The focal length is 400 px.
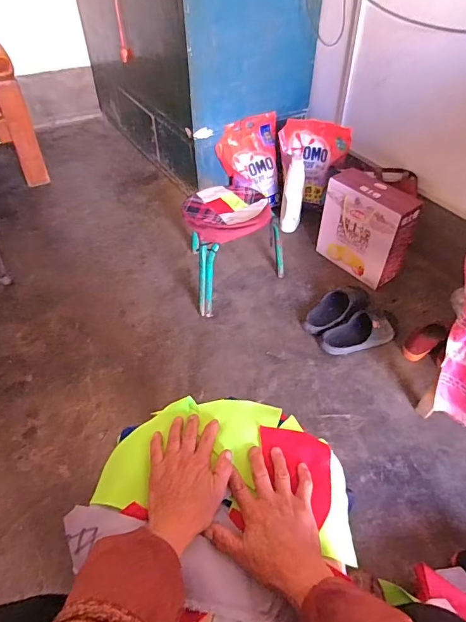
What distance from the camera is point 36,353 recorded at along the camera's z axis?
1198 mm

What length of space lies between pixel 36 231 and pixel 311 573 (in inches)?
62.24

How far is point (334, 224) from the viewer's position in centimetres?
140.3

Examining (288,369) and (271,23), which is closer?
(288,369)

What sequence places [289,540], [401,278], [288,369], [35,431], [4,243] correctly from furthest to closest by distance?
[4,243] → [401,278] → [288,369] → [35,431] → [289,540]

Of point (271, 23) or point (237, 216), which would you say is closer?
point (237, 216)

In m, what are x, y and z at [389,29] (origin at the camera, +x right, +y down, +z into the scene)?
(0.504, -0.908, 1.267)

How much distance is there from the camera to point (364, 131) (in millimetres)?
1522

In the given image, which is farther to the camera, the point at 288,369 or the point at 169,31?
the point at 169,31

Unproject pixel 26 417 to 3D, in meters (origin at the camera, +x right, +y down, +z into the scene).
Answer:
(-0.532, 0.275, 1.068)

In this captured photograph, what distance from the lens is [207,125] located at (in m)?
1.514

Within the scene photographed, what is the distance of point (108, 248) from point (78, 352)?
0.513 metres

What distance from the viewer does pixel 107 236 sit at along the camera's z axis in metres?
1.619

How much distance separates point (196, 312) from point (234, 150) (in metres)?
0.697

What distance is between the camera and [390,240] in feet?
4.096

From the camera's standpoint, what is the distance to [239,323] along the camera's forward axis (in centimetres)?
131.5

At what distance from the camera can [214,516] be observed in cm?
47.2

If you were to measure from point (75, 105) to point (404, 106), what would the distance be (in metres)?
1.845

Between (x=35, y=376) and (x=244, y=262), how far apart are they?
78.2cm

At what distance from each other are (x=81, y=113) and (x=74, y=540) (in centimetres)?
246.2

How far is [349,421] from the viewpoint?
1.057 meters

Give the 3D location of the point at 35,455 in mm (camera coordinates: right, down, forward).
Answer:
(-475, 349, 997)

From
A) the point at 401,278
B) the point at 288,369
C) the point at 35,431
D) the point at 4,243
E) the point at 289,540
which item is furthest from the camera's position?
the point at 4,243
